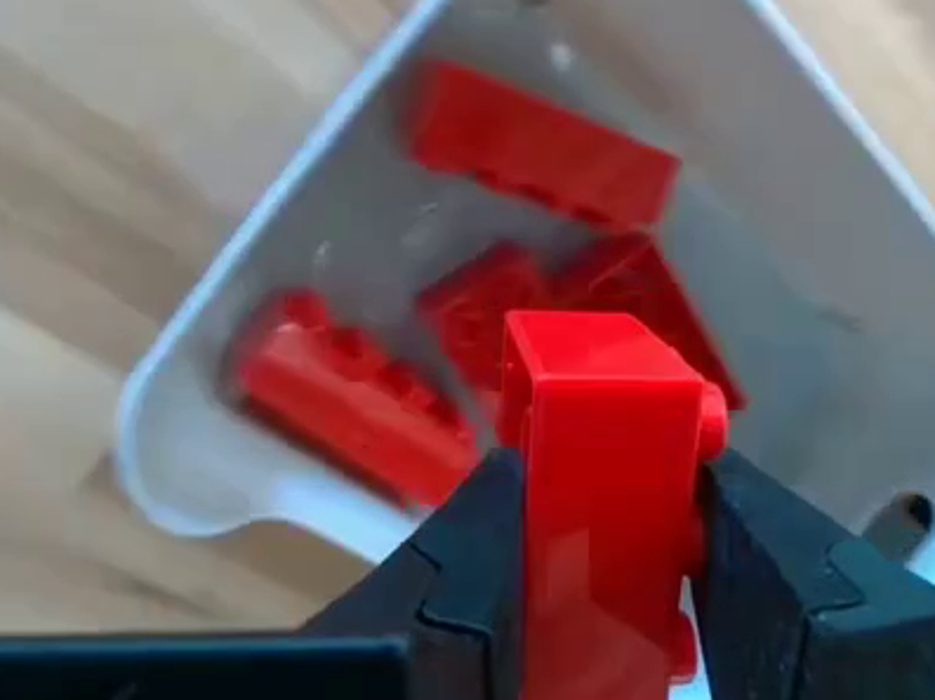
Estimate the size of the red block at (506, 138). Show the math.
Physical span ≈ 6.7 cm
Edge pixels: (417, 106), (667, 197)
Apparent span = sqrt((667 - 417)^2 + (197 - 106)^2) = 266 px
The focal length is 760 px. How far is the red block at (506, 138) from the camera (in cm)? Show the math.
Depth = focal length * physical span / apparent span = 760 * 6.7 / 266 = 19.1 cm
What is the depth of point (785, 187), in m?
0.208
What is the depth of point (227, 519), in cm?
14.8
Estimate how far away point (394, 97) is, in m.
0.199
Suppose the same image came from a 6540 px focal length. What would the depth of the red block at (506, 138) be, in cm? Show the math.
Depth = focal length * physical span / apparent span = 6540 * 6.7 / 266 = 164.7 cm
